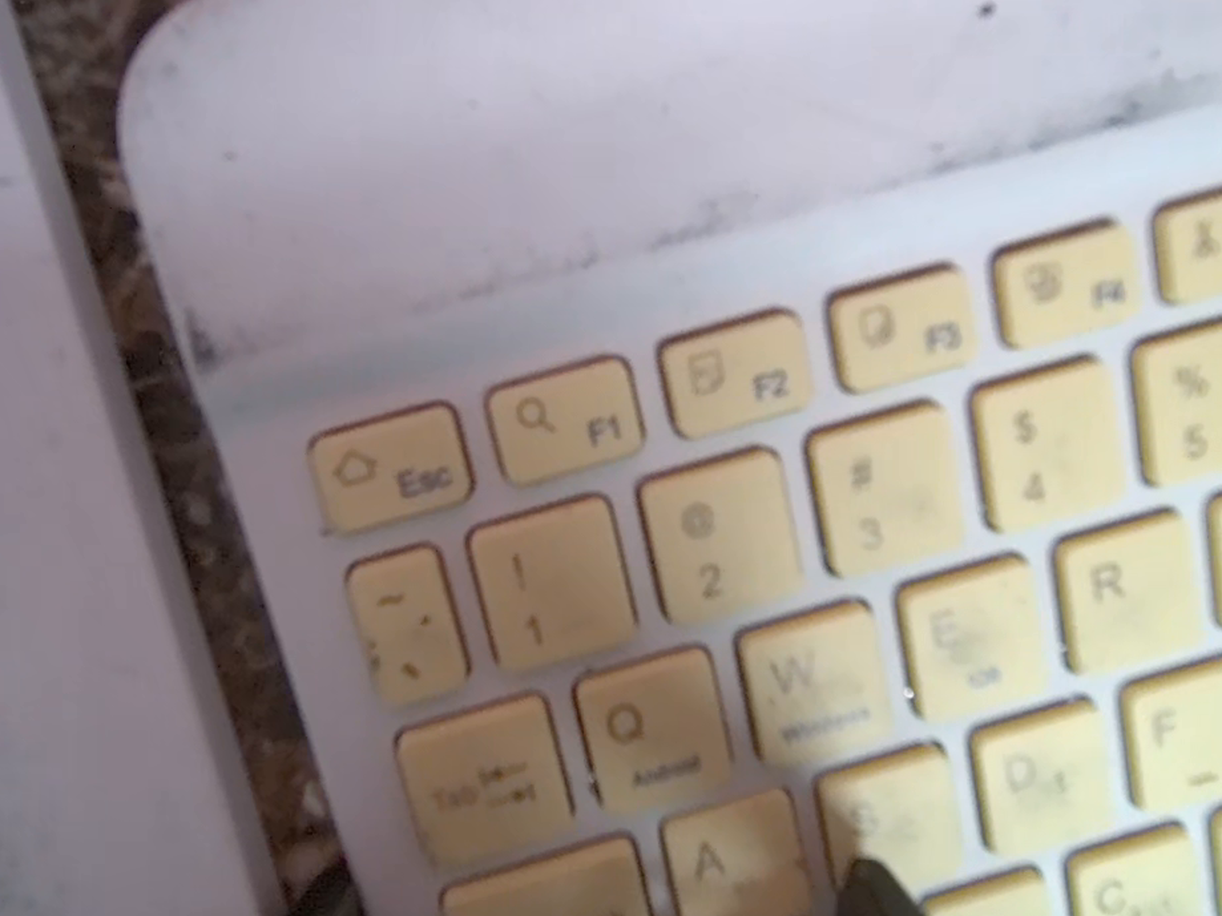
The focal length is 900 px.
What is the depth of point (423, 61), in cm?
8.0
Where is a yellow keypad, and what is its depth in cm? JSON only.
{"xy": [903, 325], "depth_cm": 8.6}
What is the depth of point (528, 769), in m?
0.089
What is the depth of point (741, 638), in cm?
8.9
